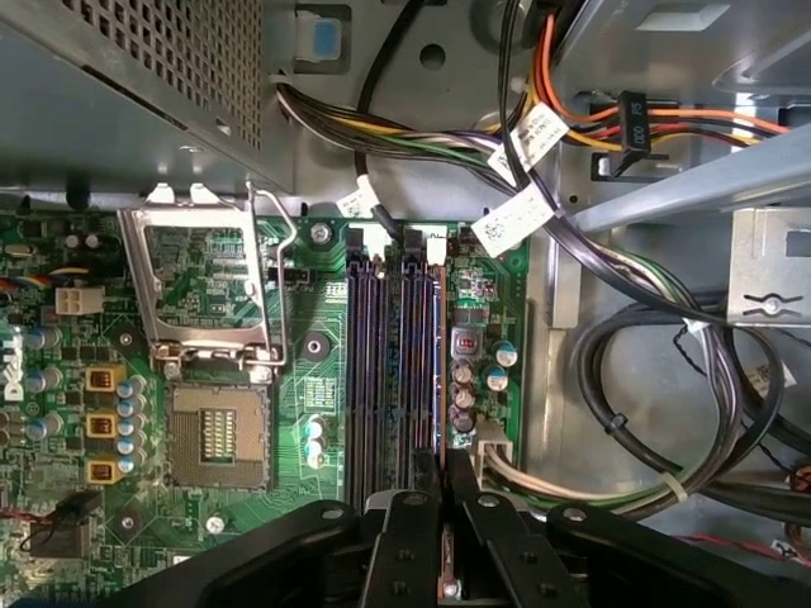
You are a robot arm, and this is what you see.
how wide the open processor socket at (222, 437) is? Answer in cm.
3.8 centimetres
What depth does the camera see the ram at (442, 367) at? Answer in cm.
18.7 centimetres
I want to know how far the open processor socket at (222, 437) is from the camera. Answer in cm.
19.8 centimetres
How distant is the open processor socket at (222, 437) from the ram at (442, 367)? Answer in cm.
9.2 centimetres
